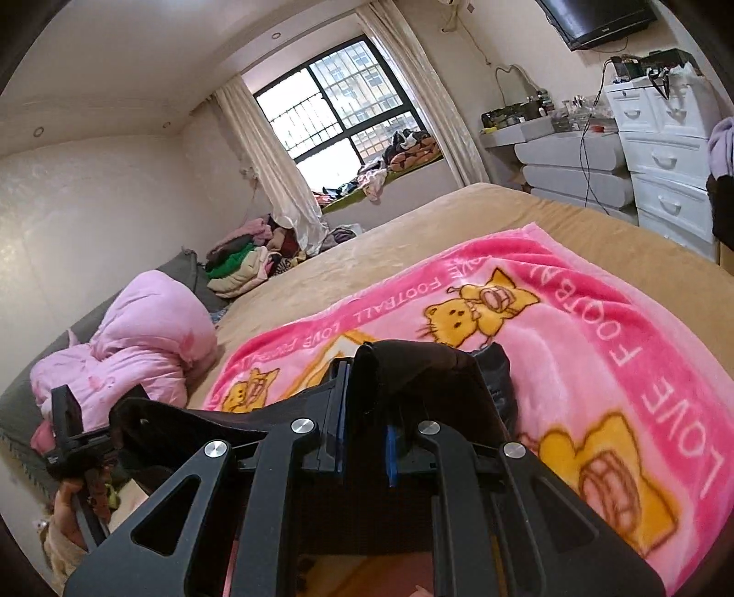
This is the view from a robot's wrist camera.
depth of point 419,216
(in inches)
Close to 56.0 in.
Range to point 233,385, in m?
Roughly 0.760 m.
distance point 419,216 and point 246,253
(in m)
Estimated: 1.453 m.
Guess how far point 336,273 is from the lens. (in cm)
127.8 cm or so.
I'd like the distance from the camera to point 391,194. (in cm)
About 274.8 cm.
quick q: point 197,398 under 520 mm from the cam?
No.
